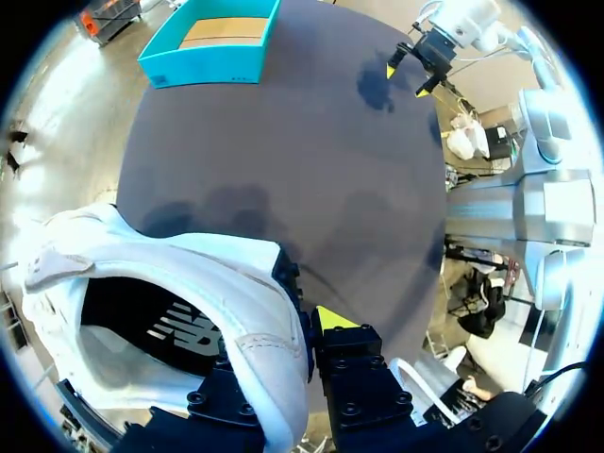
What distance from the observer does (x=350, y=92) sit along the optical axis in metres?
0.46

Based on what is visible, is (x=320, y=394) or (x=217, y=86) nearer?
(x=217, y=86)

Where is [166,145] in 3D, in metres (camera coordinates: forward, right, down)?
(0.360, -0.314, -0.200)

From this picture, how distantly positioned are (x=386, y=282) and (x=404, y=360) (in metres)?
0.37

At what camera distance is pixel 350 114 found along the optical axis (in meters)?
0.46

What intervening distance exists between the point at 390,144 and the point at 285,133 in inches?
11.72

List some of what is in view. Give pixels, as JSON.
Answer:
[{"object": "shoe", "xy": [180, 284]}]

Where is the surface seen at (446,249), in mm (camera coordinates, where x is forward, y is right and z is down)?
(1152, 1052, 133)

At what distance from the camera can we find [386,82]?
0.48m

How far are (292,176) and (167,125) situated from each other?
343 millimetres

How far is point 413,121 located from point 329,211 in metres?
0.45

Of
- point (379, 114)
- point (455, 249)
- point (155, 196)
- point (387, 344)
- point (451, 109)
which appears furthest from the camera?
point (451, 109)

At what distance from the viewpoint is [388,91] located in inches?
19.11

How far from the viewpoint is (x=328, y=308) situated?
18.39 inches

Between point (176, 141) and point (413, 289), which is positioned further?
point (413, 289)

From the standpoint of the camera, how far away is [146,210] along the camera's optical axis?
35.8 cm

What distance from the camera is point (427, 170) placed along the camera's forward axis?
52.7cm

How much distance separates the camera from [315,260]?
453 millimetres
